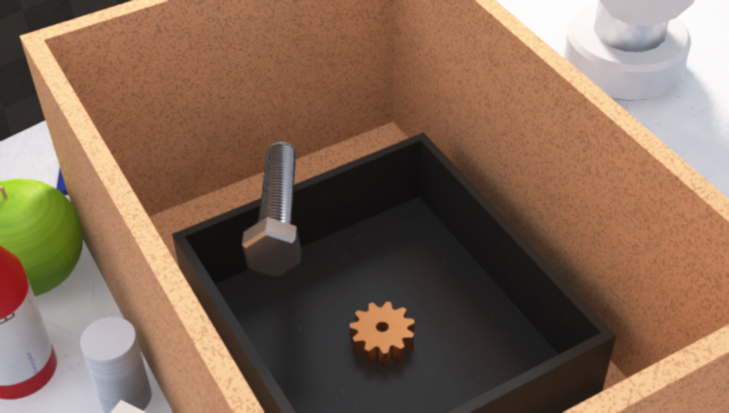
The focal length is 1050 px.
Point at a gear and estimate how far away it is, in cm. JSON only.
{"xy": [382, 335], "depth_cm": 64.1}
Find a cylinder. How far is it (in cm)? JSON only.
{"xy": [115, 363], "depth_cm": 58.9}
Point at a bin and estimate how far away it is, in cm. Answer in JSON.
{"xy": [413, 263], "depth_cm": 70.2}
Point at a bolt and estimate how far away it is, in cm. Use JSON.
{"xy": [273, 226], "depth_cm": 60.2}
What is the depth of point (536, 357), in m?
0.645
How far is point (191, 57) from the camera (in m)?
0.673
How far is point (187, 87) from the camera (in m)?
0.686
